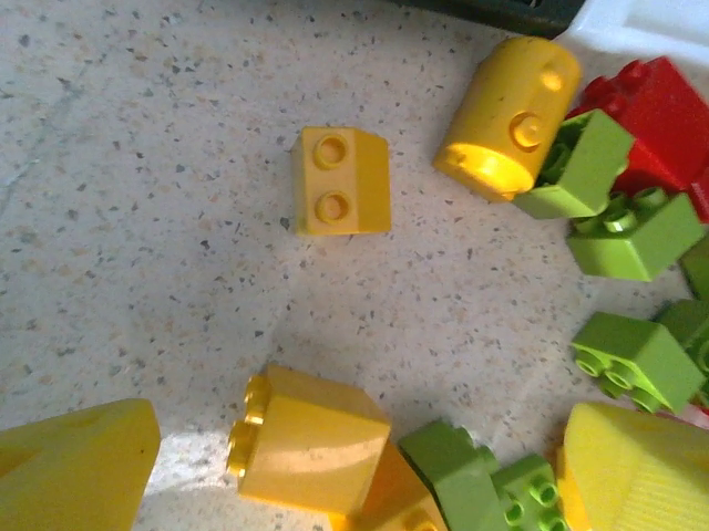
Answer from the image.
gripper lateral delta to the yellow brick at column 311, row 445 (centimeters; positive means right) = -1.4
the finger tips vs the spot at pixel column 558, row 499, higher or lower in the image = higher
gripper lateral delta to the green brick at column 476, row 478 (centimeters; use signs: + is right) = 3.9
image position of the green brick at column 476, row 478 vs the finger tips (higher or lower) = lower
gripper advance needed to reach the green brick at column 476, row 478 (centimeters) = 2.8
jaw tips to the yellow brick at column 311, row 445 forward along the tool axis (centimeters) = 2.1
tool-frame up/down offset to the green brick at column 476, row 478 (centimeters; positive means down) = 5.5
